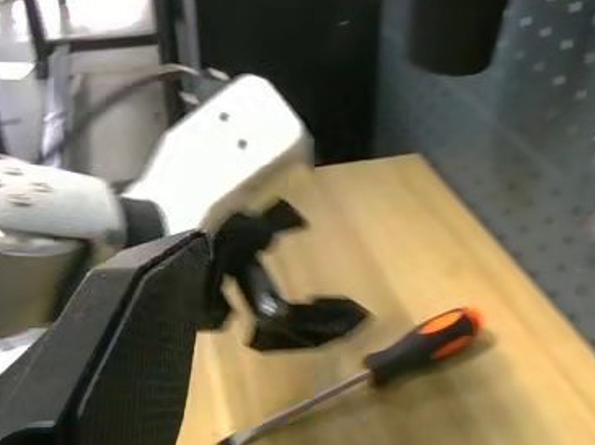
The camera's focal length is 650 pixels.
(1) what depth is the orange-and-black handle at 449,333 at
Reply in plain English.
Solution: Somewhere near 15.7 inches.
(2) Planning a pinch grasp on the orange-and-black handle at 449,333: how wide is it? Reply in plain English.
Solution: Just about 0.9 inches.
